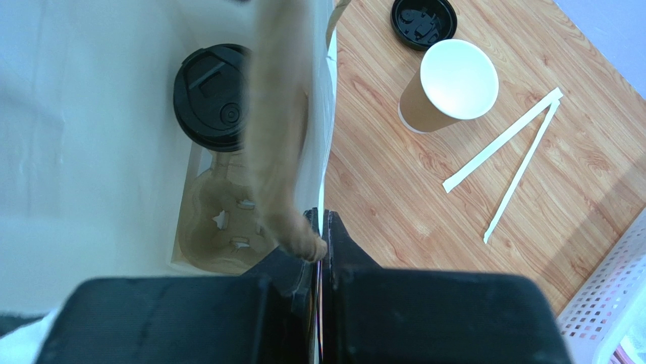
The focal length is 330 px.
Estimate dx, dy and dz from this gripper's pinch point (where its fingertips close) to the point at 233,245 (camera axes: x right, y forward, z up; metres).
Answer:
(-0.086, 0.179, -0.048)

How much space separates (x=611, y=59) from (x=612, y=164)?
0.538 feet

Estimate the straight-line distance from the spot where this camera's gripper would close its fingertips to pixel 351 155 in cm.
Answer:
25.8

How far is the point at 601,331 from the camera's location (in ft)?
1.04

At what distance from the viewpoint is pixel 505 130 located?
1.441ft

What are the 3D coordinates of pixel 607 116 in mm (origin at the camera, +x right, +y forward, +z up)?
(426, 474, 95)

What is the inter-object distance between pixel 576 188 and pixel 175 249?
514mm

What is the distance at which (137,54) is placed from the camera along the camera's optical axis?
23.8cm

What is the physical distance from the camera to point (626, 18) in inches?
17.60

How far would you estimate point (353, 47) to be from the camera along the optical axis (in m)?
0.43

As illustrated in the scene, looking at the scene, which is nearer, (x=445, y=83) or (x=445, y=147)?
(x=445, y=83)

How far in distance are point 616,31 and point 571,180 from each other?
228mm

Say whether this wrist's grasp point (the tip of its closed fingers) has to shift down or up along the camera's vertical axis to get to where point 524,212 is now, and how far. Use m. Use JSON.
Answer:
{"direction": "down", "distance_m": 0.024}

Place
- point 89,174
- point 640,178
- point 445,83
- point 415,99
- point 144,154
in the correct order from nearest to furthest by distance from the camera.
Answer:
point 89,174 < point 144,154 < point 445,83 < point 415,99 < point 640,178

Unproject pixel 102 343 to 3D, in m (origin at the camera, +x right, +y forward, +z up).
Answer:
(-0.020, 0.030, -0.015)

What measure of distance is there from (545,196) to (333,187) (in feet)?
0.95

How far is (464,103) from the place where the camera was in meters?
0.33

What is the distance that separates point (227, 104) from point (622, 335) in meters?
0.41

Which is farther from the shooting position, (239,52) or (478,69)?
(478,69)

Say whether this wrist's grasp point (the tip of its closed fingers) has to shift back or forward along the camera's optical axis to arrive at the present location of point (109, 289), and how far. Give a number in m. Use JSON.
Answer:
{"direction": "back", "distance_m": 0.116}

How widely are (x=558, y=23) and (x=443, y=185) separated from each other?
332mm

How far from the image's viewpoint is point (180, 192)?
31.6cm

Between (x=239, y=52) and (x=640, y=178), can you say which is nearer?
(x=239, y=52)

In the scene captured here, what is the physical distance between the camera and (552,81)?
1.541 ft

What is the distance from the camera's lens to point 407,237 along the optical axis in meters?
0.39

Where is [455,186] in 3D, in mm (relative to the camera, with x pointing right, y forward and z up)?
(175, 414, -8)

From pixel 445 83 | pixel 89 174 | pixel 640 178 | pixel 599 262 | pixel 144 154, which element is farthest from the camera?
pixel 640 178
